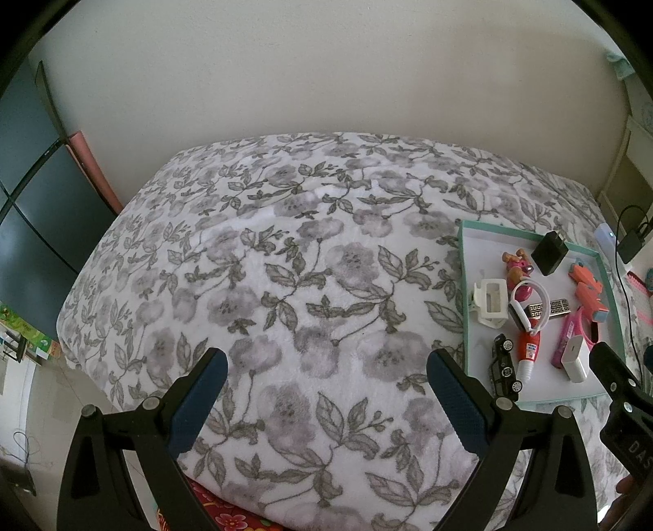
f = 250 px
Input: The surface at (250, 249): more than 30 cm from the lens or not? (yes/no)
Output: Yes.
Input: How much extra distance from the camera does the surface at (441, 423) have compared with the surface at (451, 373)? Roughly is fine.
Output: Close to 11 cm.
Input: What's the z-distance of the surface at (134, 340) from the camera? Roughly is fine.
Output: 30 cm from the camera.
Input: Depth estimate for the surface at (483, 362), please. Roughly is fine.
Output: Looks like 22 cm.
